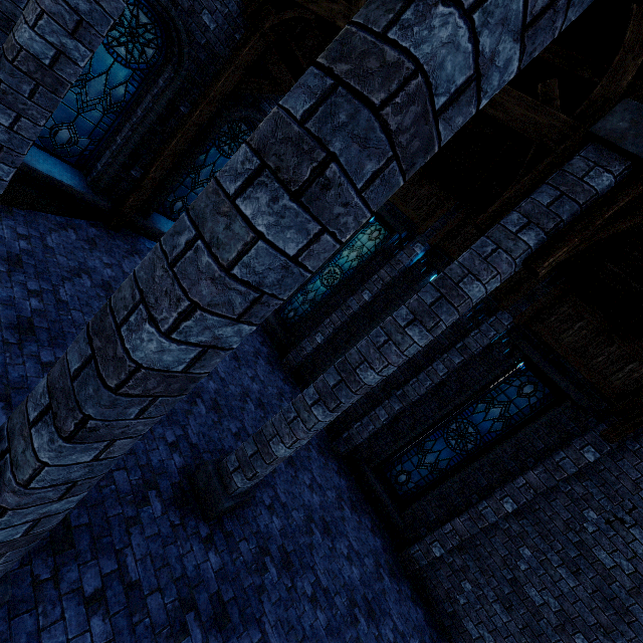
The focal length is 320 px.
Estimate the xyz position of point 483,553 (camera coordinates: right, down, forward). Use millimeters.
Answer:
(3562, 5084, 7059)

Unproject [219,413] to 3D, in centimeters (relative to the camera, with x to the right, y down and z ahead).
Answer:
(-209, 188, 657)

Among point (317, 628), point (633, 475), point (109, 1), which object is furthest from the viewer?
point (633, 475)

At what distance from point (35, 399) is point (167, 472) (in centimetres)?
364

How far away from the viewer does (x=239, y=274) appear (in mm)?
1354

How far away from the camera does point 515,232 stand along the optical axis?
11.9 feet

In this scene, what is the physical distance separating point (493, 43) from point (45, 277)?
703 centimetres

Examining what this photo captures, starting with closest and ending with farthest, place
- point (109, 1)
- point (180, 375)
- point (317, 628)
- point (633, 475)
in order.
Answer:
1. point (180, 375)
2. point (109, 1)
3. point (317, 628)
4. point (633, 475)

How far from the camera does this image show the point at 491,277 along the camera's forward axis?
369cm

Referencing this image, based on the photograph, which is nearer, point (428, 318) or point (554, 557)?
point (428, 318)

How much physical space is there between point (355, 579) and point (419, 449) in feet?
11.1

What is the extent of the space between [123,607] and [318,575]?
336cm

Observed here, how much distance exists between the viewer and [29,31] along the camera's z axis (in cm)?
314

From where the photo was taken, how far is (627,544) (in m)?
6.09

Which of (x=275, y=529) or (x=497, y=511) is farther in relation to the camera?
(x=497, y=511)

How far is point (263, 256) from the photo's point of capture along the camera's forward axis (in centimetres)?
135

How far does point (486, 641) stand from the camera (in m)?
6.74

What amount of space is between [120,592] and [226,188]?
14.4ft

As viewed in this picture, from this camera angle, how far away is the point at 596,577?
6.19 metres

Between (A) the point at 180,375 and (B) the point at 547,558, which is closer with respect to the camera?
(A) the point at 180,375

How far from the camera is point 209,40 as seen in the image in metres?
6.86

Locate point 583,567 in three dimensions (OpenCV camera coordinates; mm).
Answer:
(5129, 4814, 6301)

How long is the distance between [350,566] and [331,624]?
1313mm
